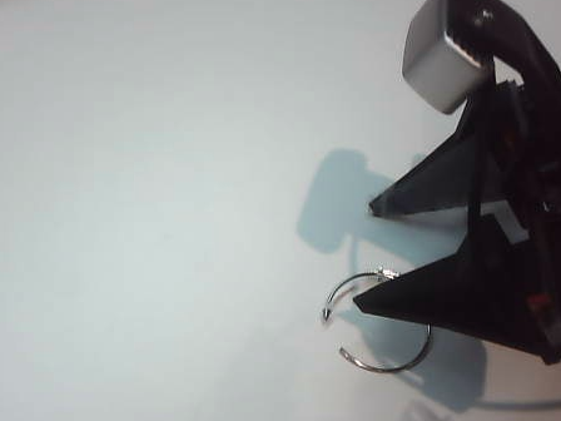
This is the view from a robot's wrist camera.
1. What's the z-distance of point (286, 54) from the camera? Roughly is fine. Tell me briefly.
Somewhere near 41 cm.
2. dist point (203, 118) to point (318, 179)? Roughly is fine. Tell me briefly.
8 cm
3. Estimate how far from the lens point (318, 179) is. Roughly is fine. Tell me briefly.
Close to 35 cm.
4. farther from camera: point (178, 399) than point (264, 108)?
No
5. For this photo, is point (3, 232) or point (203, 118) closer to the camera? Answer in a sentence.
That's point (3, 232).
6. How far away does point (306, 219) sit from the point where this was shot? Roughly is fine. Tell me briefly.
Approximately 33 cm.
